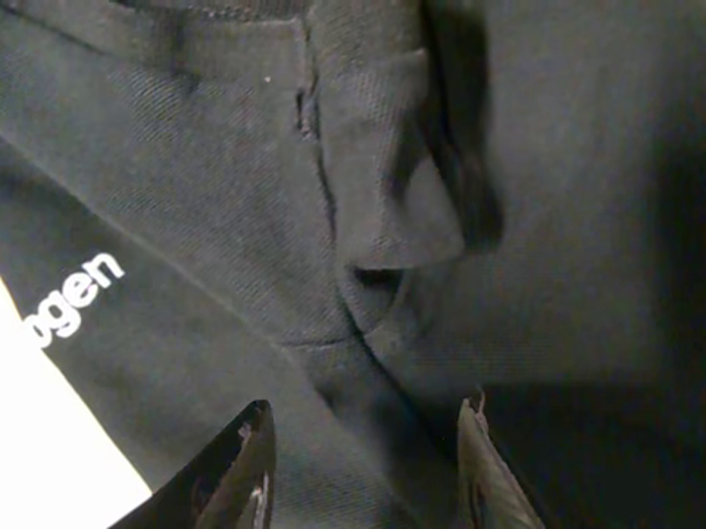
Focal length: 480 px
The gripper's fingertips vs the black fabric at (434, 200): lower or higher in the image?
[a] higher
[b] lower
b
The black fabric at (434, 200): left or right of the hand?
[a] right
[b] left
a
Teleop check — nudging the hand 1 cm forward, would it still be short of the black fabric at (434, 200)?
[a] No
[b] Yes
b
